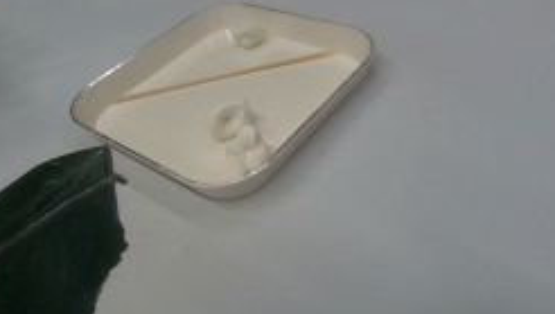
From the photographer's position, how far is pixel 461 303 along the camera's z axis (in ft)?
0.61

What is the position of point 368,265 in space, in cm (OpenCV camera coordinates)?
(3.9, 4.6, 20.7)

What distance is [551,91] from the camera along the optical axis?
0.26 metres

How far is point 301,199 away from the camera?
24.1 centimetres

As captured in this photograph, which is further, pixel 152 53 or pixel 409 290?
pixel 152 53

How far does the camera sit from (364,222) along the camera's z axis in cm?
22.4

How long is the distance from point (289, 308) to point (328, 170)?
77 millimetres

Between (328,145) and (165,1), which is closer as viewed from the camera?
(328,145)

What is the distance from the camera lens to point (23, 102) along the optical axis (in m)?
0.36

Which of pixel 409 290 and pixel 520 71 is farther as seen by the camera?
pixel 520 71

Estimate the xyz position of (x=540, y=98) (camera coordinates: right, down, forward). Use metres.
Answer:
(0.144, -0.032, 0.259)

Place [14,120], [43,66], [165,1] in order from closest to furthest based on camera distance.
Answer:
[14,120] → [43,66] → [165,1]

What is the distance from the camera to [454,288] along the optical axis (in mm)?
192

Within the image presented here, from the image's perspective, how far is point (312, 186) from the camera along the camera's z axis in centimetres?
24.6

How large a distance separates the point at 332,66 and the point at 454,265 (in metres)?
0.16

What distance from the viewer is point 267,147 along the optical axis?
0.26 m

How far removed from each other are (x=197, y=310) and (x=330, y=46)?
7.51 inches

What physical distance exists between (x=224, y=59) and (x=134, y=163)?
10.3cm

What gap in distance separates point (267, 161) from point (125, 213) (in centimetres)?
8.0

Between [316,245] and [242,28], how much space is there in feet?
0.65

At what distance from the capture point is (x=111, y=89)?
1.070 feet

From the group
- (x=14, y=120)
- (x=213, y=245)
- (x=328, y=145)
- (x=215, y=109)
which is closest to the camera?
(x=213, y=245)

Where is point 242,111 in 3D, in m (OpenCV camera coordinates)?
(-0.019, -0.026, 0.280)
